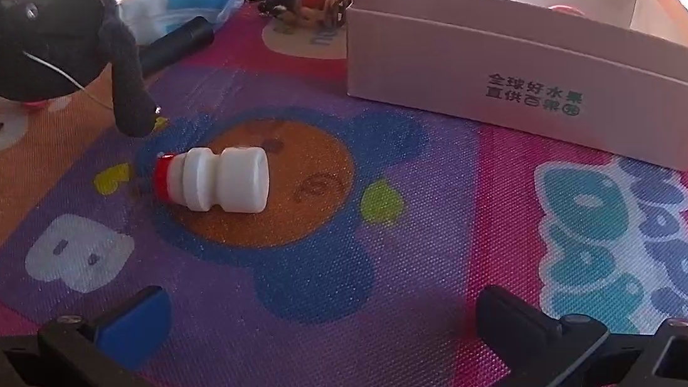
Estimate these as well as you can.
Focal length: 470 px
**Question:** Should a person facing the camera turn left to look at the cardboard box seen at column 589, row 54?
**Answer:** yes

**Question:** If this photo were flipped top-to-bottom, on which side would the white bottle seen at column 198, row 178 appear, left or right?
**Answer:** left

**Question:** Starting at the middle of the photo, does the path to the cardboard box seen at column 589, row 54 head away from or towards the left border?
**Answer:** away from

